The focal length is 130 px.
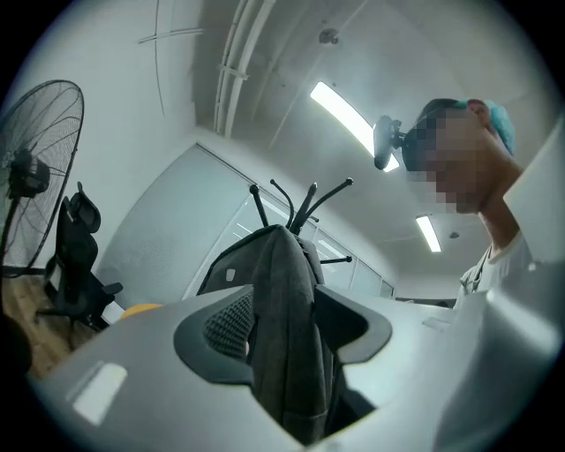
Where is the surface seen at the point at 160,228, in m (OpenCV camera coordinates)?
(-1.294, 0.039, 1.109)

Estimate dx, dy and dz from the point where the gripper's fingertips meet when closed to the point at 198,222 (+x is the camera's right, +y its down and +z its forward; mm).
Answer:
(-938, -80, 1202)

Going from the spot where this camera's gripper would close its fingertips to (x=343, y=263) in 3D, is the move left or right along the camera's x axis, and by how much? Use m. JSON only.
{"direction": "right", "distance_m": 0.983}

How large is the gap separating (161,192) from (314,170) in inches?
87.19

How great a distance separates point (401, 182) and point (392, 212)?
0.70m

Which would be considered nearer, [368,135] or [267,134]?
[368,135]

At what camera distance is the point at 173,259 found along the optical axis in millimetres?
1113

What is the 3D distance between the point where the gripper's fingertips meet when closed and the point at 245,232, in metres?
1.49

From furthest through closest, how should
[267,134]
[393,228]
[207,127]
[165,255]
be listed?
[393,228], [267,134], [207,127], [165,255]

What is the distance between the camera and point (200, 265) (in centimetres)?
122.8

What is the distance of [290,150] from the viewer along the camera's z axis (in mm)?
2040

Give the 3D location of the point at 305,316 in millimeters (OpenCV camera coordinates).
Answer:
(17, 69, 87)

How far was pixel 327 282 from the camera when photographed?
182.1cm

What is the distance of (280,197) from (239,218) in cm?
63.6

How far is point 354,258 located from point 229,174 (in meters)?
2.39

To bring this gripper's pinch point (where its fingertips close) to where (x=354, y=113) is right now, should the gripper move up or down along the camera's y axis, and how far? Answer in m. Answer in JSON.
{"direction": "up", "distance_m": 1.043}

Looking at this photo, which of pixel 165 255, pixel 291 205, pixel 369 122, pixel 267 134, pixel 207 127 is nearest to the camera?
pixel 291 205

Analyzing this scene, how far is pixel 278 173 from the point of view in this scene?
6.196ft

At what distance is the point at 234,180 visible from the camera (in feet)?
5.25

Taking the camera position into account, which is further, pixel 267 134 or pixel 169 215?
pixel 267 134

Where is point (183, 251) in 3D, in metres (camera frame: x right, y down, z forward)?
(-1.036, 0.277, 1.178)

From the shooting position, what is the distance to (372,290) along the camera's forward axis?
222.6cm

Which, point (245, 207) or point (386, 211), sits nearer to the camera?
point (245, 207)

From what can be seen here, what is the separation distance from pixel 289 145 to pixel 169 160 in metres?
1.73

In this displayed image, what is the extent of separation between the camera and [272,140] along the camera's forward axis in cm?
177.5

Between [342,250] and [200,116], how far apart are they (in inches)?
119.93

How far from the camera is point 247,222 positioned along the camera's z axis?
1.57 meters
